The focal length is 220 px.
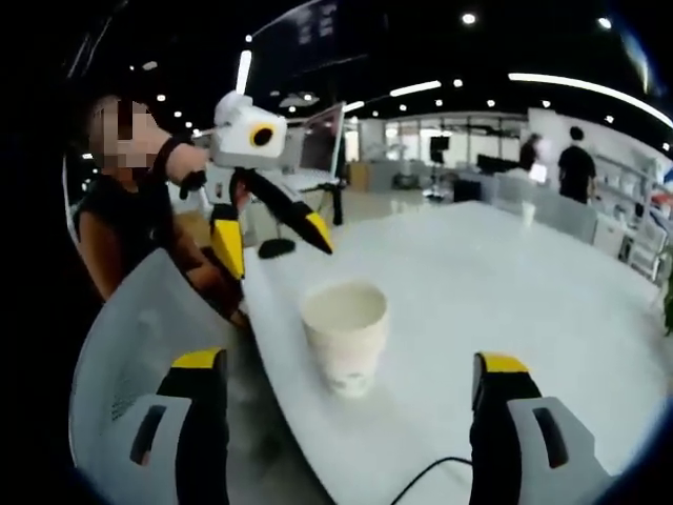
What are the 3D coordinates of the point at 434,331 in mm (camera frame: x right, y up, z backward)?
(122, -107, -287)

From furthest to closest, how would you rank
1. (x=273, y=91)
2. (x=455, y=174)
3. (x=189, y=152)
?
(x=455, y=174)
(x=273, y=91)
(x=189, y=152)

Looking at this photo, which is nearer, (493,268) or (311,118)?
(493,268)

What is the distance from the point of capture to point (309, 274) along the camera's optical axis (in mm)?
450

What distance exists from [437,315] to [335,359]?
0.215 m

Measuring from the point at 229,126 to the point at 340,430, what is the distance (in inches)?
12.49

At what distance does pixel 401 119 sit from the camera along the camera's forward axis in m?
4.935

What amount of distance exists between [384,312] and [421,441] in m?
0.139

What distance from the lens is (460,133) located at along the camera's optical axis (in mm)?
4472

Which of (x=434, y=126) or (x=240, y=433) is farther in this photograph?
(x=434, y=126)

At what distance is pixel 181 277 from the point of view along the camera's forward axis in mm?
246

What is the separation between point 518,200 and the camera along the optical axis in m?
1.720

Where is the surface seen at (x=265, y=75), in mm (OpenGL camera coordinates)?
(-1527, 3335, -2891)

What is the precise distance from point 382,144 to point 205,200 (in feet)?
19.277

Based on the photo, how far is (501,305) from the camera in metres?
0.318

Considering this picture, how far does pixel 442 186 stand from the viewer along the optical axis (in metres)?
4.838

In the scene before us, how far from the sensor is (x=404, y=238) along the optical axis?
0.613 meters
